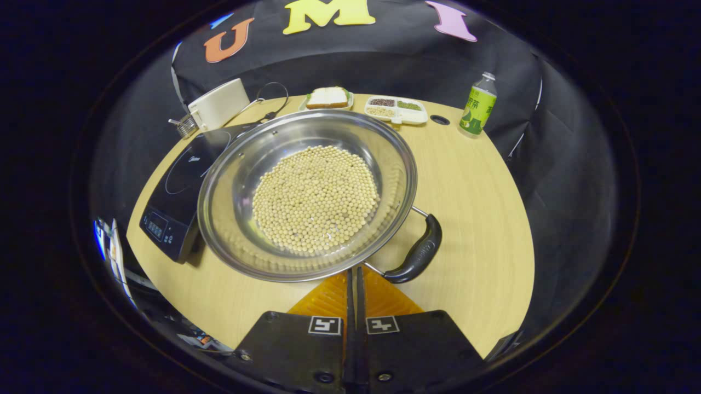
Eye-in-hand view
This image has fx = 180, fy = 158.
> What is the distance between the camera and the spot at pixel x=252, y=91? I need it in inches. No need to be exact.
22 inches
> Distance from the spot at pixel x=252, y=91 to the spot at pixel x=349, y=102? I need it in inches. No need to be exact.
21 inches
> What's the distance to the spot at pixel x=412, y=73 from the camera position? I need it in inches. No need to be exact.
18 inches
